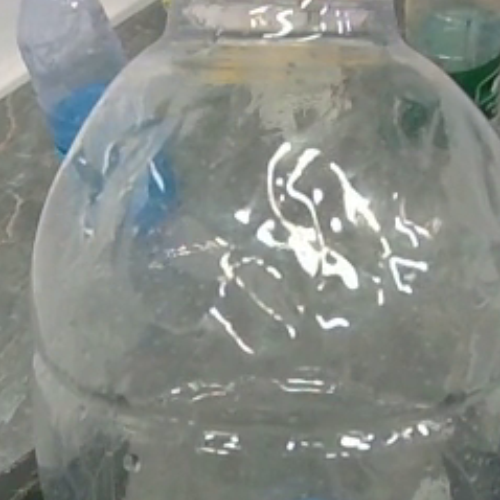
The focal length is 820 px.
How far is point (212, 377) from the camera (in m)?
0.08
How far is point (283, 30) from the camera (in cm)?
8.2
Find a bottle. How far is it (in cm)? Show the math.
Location: (72, 51)
Edges: (20, 47), (106, 15)
Size in pixels = sqrt((106 - 20)^2 + (47 - 15)^2) = 92 px
Actual size ≈ 4.8 cm
Depth = focal length * actual size / size in pixels = 820 * 4.8 / 92 = 42.8 cm
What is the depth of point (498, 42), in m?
0.49
